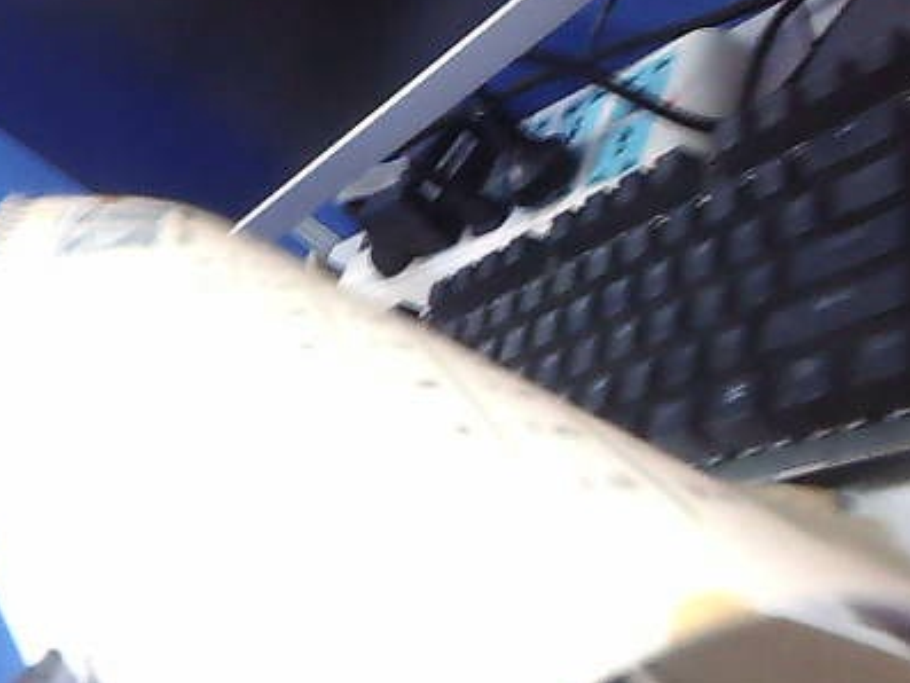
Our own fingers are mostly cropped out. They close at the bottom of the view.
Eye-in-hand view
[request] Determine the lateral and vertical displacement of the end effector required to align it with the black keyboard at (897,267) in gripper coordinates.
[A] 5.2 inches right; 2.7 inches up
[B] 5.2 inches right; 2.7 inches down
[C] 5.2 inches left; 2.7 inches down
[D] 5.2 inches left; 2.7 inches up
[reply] [B]
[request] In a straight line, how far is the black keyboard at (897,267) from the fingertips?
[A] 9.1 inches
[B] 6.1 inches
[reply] [A]
